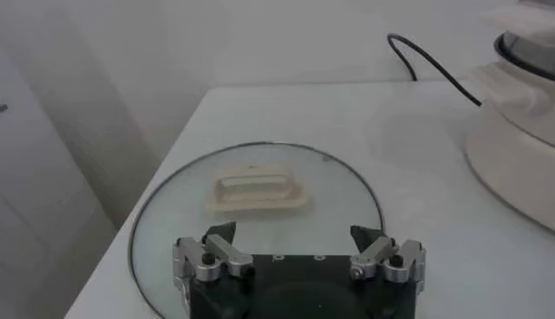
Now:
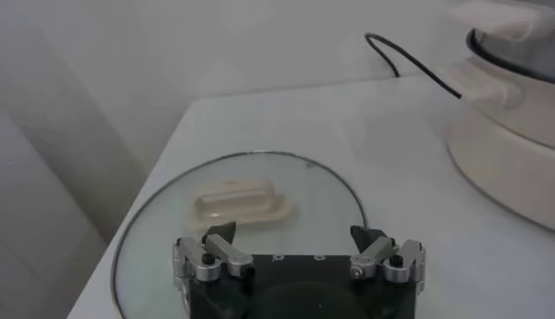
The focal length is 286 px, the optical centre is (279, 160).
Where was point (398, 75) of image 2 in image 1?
[416, 79]
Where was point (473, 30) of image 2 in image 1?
[502, 35]
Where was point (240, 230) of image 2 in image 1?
[259, 216]
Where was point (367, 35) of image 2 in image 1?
[389, 36]
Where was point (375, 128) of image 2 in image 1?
[392, 128]
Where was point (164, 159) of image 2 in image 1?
[181, 143]
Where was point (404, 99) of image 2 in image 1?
[422, 102]
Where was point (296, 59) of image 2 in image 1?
[316, 55]
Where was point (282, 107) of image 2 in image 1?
[299, 101]
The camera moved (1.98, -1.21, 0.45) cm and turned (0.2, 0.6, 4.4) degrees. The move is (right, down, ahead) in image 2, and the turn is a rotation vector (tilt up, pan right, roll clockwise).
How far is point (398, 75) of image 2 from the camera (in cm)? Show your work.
Match in image 1: (416, 79)
Lens distortion: small
Corrected for the turn = (416, 79) rotated by (-0.2, -0.6, -4.4) degrees = (406, 70)
Shift in x = 406 − 398 = 8 px, too small to triangulate
Depth by eye ≈ 61.2 cm
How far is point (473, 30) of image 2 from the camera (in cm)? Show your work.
Match in image 1: (502, 35)
Lens distortion: small
Corrected for the turn = (502, 35) rotated by (-0.2, -0.6, -4.4) degrees = (487, 21)
Shift in x = 487 − 473 = 14 px
Pixels from centre = 487 − 279 = 208 px
Depth = (focal length × move right − pixels from centre × move ahead) / shift = (286 × 1.98 − 208 × 0.45) / 14 = (566.28 − 93.6) / 14 = 472.68 / 14 = 33.8 cm
